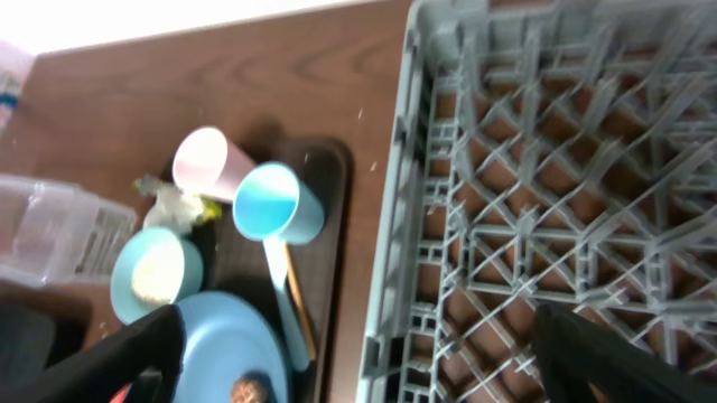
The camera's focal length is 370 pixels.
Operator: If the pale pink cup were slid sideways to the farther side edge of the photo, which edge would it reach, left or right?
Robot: right
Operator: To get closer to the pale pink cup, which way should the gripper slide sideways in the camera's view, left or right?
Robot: left
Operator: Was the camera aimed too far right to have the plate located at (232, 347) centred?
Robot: yes
